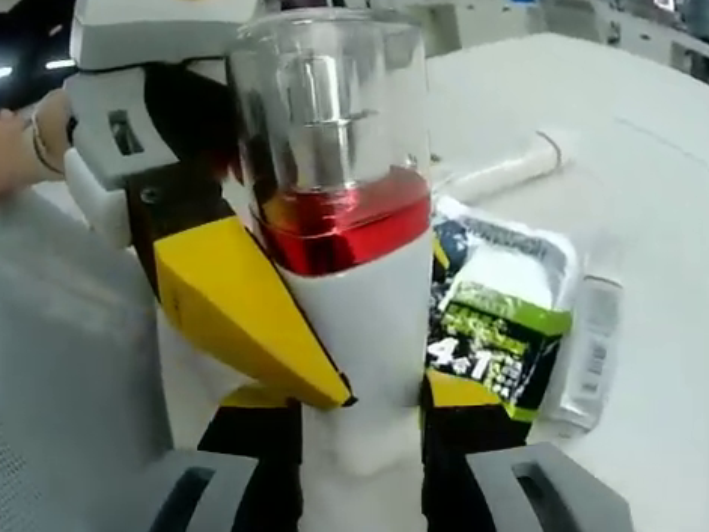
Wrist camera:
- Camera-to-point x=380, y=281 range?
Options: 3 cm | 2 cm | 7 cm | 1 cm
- 7 cm
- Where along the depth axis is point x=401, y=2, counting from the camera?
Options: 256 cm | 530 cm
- 256 cm
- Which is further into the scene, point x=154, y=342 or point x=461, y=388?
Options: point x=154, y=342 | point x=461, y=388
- point x=154, y=342
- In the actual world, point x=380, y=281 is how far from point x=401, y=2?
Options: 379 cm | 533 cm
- 379 cm
